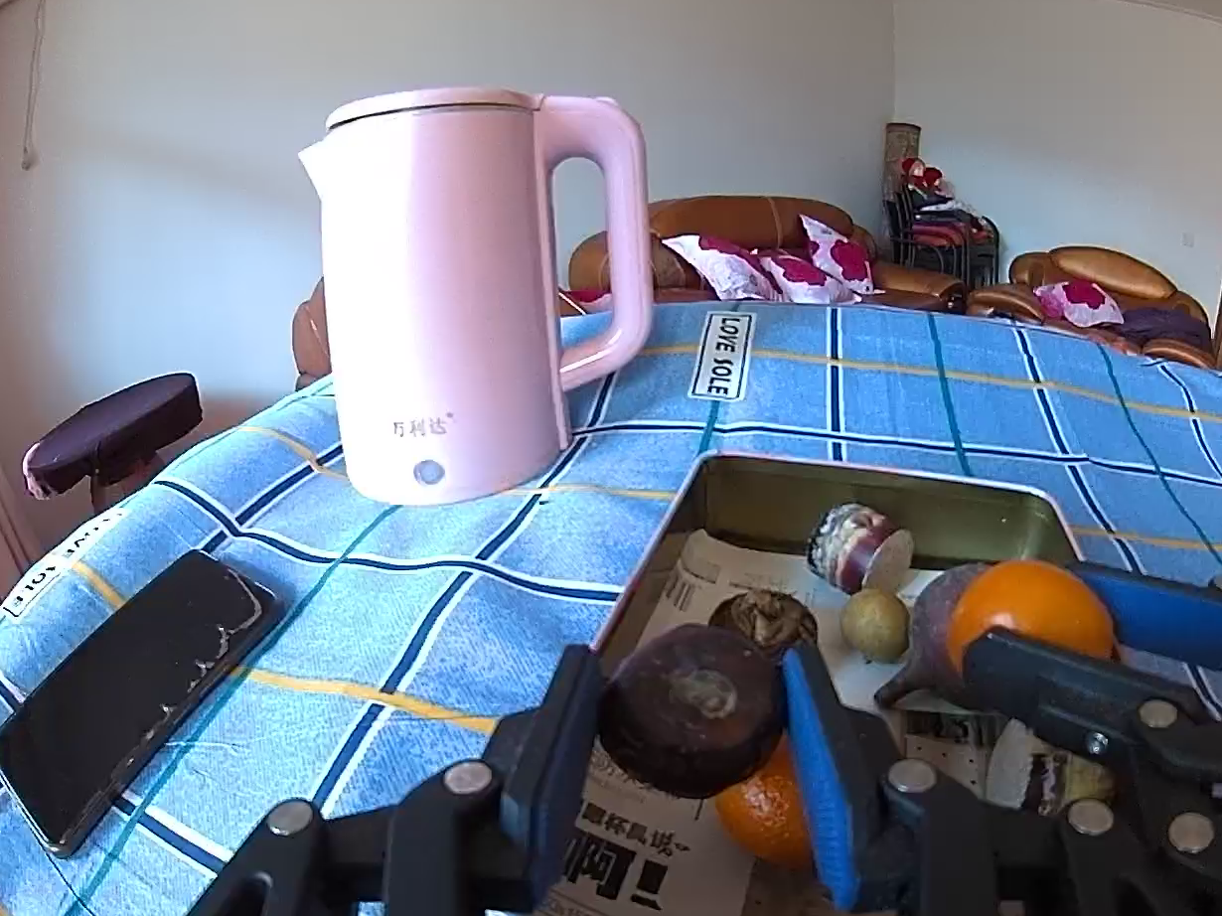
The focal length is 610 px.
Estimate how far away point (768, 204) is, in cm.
286.3
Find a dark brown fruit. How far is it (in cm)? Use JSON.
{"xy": [693, 709], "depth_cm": 11.0}
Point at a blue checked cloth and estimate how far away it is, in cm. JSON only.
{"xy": [428, 625], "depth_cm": 20.8}
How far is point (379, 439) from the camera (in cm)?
29.1
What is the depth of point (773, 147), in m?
3.027
